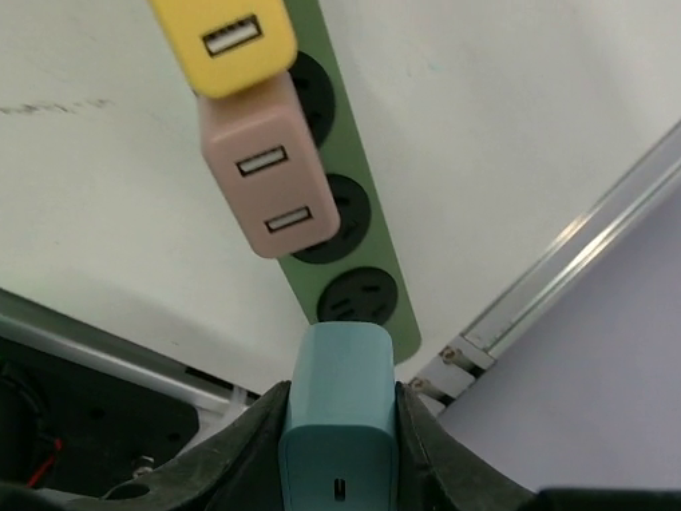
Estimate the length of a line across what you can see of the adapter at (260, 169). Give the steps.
Physical size ≈ 2.6 cm
Edges: (218, 185), (316, 150)
Apparent size = √((316 − 218)² + (185 − 150)²) = 104 px
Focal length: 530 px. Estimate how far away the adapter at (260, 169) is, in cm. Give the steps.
Distance = focal length × physical size / apparent size = 530 × 2.6 / 104 = 13.2 cm
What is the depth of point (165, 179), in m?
0.20
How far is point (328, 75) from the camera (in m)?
0.17
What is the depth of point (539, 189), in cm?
27.2
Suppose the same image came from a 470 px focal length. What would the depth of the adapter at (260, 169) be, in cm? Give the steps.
Distance = focal length × physical size / apparent size = 470 × 2.6 / 104 = 11.8 cm
